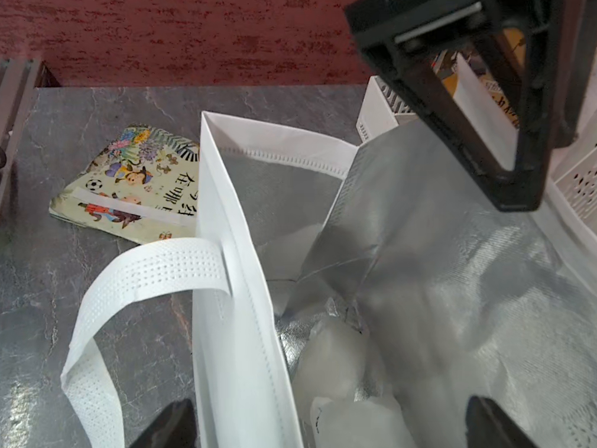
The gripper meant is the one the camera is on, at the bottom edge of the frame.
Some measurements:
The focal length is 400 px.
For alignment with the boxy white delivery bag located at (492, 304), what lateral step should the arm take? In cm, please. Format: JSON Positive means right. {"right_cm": 10.1}
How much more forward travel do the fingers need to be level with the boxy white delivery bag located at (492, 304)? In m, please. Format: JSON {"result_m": 0.130}
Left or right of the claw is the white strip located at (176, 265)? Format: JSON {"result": "left"}
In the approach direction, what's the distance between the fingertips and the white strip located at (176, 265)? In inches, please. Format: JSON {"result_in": 3.2}
